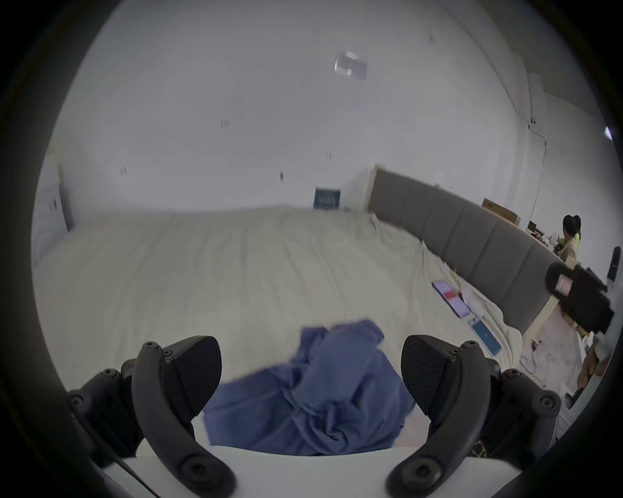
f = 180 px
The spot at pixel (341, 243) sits 72.2cm from the camera.
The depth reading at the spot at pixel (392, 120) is 99.4cm.
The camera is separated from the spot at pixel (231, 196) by 95.1cm.
